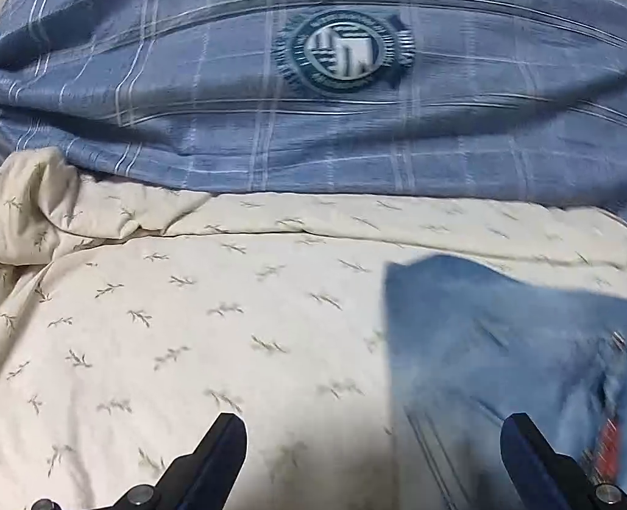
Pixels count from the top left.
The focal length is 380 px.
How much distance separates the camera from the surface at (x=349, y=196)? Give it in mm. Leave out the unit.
391
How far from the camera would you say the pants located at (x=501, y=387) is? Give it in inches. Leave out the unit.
6.3
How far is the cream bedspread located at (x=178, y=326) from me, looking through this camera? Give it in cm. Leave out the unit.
24.8
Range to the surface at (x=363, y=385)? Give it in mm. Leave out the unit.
210
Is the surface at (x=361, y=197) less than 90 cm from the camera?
yes
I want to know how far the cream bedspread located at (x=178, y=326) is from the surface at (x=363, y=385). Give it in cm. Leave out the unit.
13.4
